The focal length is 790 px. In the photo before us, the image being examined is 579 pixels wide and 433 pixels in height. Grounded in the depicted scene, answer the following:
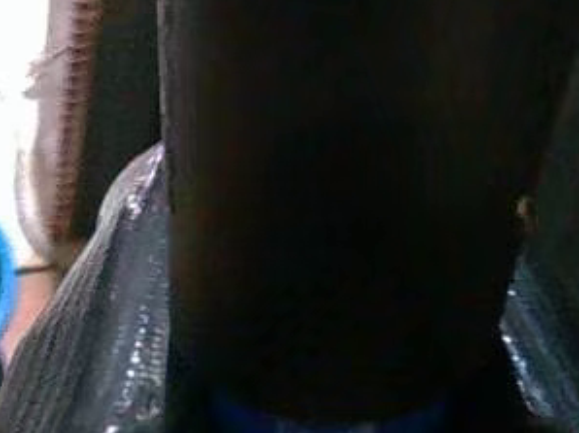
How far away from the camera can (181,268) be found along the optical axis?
6.1 centimetres

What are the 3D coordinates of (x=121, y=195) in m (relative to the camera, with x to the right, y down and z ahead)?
(-0.017, -0.002, 0.079)

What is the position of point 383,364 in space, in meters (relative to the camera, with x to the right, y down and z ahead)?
(0.007, 0.010, 0.060)

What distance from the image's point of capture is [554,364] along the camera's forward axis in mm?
64

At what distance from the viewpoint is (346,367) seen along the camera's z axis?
59mm

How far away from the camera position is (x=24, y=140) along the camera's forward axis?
3.784 ft

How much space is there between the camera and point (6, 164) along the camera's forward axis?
111.4cm

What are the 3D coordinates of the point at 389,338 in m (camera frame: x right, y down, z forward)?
(0.007, 0.008, 0.059)

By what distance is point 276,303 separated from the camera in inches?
2.24

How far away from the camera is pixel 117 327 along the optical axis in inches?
2.47

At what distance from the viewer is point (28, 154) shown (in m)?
1.136

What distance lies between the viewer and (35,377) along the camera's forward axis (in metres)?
0.063
